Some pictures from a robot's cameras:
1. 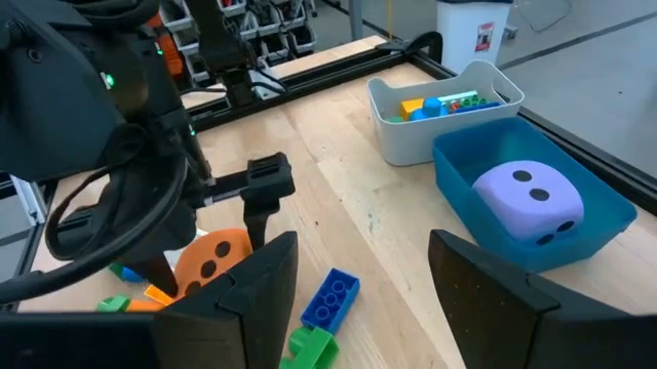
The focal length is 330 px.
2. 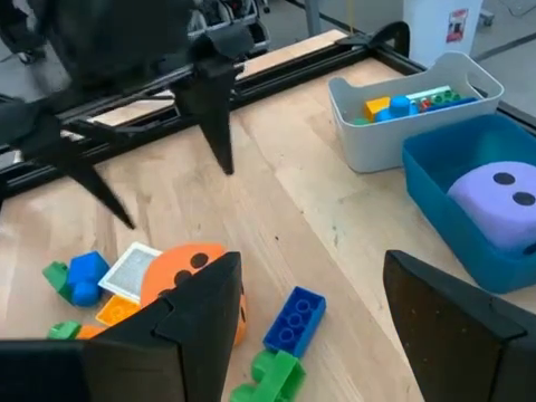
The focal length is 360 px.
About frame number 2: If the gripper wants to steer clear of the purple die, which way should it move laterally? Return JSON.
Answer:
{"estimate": "left"}
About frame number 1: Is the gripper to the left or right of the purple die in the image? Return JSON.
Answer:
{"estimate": "left"}
